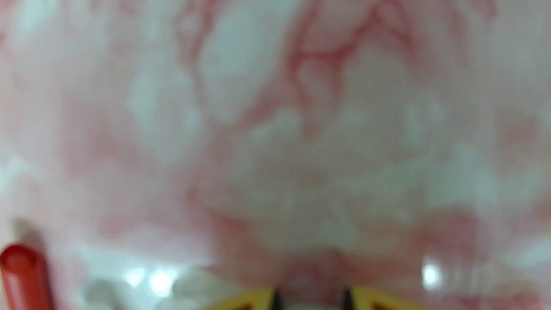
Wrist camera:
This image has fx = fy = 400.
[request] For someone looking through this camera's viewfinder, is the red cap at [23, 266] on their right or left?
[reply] Left
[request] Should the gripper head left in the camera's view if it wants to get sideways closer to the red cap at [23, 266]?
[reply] Yes
